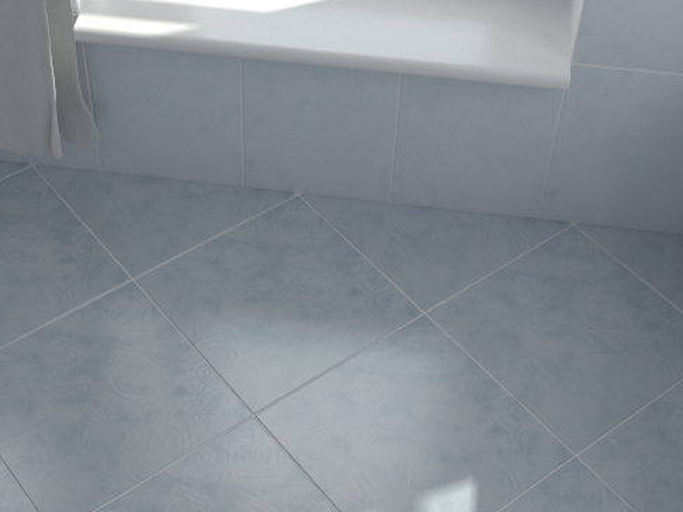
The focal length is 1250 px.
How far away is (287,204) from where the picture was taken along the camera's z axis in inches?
83.9

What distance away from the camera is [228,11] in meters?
1.94

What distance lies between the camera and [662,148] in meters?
1.99

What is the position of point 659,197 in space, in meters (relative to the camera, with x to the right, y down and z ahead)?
(0.52, -0.10, 2.06)

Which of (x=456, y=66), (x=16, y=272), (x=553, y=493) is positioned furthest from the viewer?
(x=16, y=272)

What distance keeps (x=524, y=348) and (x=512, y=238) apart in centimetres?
24

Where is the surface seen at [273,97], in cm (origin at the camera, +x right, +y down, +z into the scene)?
(-11, -25, 200)

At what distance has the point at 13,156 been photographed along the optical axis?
217 centimetres

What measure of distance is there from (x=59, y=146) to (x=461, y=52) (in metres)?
0.67

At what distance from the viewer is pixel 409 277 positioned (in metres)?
2.03

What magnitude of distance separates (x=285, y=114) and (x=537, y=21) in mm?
425

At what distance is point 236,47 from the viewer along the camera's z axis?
189 centimetres

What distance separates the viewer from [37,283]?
6.53 feet

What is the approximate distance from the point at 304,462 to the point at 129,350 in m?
0.33

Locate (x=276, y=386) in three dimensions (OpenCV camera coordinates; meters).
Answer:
(-0.10, 0.19, 1.87)

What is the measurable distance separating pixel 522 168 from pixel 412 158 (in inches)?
7.1

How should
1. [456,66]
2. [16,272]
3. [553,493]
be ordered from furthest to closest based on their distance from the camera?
[16,272] → [456,66] → [553,493]

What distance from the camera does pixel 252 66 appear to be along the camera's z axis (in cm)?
196

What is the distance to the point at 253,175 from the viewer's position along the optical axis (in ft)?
7.00

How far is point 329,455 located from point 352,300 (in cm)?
30

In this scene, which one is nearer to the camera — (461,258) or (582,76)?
(582,76)

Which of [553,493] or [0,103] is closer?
[553,493]
